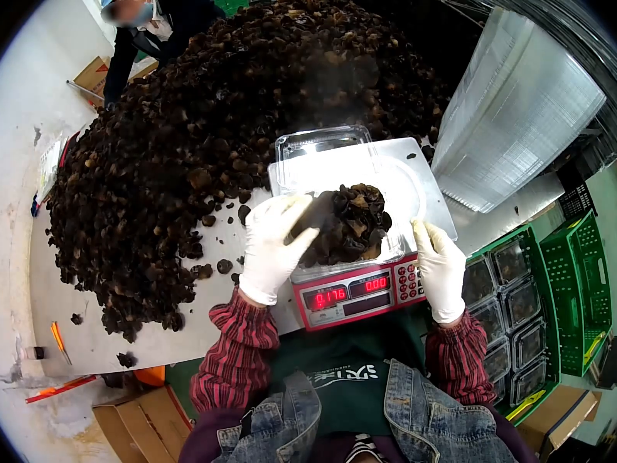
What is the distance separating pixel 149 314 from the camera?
431 millimetres

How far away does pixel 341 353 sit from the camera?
0.456m

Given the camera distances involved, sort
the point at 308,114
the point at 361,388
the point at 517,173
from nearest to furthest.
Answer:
the point at 361,388
the point at 517,173
the point at 308,114

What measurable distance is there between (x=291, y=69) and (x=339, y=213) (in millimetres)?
349

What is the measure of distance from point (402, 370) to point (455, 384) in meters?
0.102

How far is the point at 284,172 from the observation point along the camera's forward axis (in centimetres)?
40.2

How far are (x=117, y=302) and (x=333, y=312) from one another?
54.9 cm

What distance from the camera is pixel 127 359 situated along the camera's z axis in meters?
0.432

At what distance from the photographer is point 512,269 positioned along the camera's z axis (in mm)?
536

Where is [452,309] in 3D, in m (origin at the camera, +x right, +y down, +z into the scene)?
(0.188, 0.099, 0.255)

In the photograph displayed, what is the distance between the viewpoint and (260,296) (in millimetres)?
276

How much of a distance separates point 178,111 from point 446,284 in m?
0.632

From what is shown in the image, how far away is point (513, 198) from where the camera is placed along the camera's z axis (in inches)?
19.23

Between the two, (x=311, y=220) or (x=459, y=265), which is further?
(x=311, y=220)

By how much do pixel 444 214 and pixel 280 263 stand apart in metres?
0.295

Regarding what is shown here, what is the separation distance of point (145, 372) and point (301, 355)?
147.3 cm

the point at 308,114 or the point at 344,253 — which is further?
the point at 308,114

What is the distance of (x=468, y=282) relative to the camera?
0.527 metres

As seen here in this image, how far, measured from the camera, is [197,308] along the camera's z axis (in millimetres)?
463

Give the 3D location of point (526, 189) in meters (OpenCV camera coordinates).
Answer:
(0.695, -0.147, 0.505)

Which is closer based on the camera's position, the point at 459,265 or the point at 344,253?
the point at 459,265

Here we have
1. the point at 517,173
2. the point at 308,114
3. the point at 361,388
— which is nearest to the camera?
the point at 361,388

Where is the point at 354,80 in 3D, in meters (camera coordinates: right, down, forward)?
(0.099, -0.338, 0.445)
